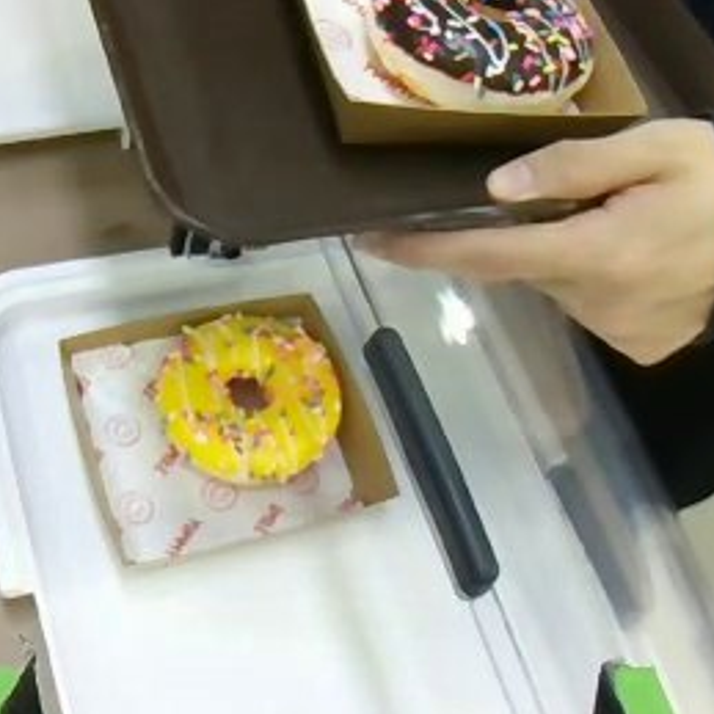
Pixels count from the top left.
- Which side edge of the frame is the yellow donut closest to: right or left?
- Left.
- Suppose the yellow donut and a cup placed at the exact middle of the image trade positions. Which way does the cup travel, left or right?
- Left.
